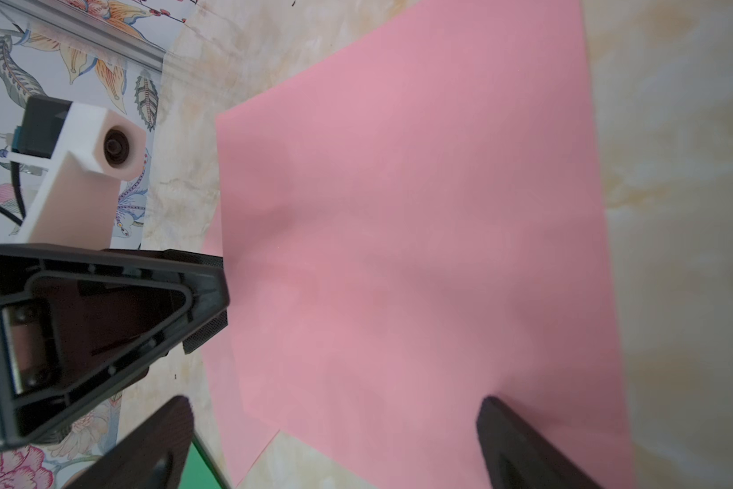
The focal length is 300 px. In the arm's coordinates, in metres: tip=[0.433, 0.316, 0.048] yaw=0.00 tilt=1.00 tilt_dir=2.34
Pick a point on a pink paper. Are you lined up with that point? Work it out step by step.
Pink paper: at (417, 243)
Where the gripper would land if lowered vertically: (402, 396)
Offset right in the picture ≈ 0.011 m
Offset up in the picture ≈ 0.056 m
Picture right, in the arm's axes = (cos(yaw), sin(yaw)) = (cos(0.00), sin(0.00)) = (1.000, 0.000)
Picture up, in the arm's axes = (-sin(yaw), cos(yaw)) = (0.000, 1.000)
Move = offset right · picture right + offset up · picture up = 0.011 · (1.000, 0.000) + 0.056 · (0.000, 1.000) = (0.011, 0.056) m
Target = tip + move = (0.433, 0.316) + (0.011, 0.056) = (0.444, 0.372) m
Distance to move = √(0.011² + 0.056²) = 0.057 m
Lined up (within 0.02 m)? 0.057 ≥ 0.02, so no
